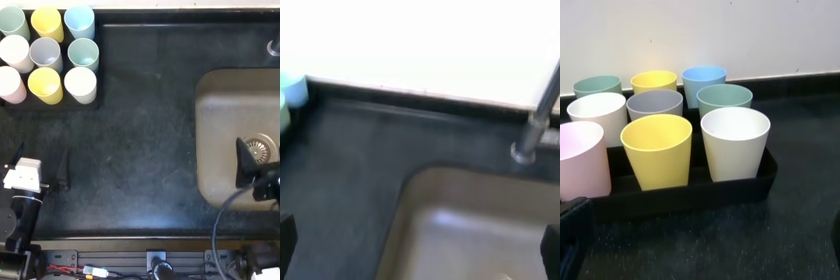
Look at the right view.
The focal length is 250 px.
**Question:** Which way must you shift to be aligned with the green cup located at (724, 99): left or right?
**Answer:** right

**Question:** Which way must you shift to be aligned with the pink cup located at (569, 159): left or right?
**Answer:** left

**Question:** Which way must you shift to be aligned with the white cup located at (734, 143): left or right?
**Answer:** right

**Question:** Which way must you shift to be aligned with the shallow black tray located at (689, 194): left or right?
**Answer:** left

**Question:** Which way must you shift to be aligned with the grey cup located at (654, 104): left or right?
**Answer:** left

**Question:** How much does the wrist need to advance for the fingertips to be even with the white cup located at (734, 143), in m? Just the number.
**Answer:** 0.151

